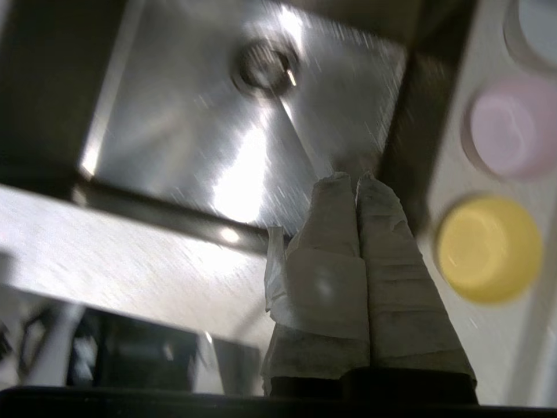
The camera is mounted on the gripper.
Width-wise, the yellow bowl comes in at twelve centimetres.
